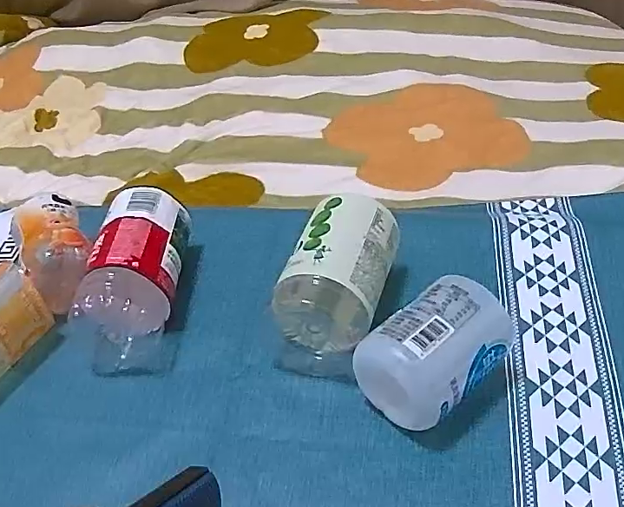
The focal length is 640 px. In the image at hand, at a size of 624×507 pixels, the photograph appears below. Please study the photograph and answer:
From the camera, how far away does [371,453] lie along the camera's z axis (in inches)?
13.27

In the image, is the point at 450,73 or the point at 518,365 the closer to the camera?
the point at 518,365

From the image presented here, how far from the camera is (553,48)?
3.579 ft

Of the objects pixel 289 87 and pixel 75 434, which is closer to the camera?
pixel 75 434

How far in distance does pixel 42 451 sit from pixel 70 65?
1.035 m

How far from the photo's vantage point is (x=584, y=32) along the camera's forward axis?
3.824 ft

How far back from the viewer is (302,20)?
3.886ft

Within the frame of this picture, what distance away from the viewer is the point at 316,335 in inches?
14.72

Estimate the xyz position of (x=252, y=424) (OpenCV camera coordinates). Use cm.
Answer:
(-3.6, 9.7, 36.1)

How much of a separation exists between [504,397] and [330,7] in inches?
42.55

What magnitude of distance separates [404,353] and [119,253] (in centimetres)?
19.3

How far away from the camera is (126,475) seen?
1.129ft

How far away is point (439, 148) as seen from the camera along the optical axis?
2.863ft

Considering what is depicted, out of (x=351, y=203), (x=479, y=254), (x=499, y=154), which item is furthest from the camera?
(x=499, y=154)

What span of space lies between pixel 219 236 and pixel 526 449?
275 millimetres

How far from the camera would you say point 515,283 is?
42.1 cm

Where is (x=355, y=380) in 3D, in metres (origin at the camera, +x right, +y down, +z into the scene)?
(0.025, 0.074, 0.374)

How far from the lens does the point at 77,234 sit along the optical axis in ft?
1.436

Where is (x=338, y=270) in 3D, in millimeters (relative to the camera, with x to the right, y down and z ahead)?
(15, 9, 362)

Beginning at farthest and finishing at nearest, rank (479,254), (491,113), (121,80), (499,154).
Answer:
(121,80) → (491,113) → (499,154) → (479,254)

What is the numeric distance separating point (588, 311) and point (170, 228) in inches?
11.21

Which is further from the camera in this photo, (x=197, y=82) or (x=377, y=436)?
(x=197, y=82)
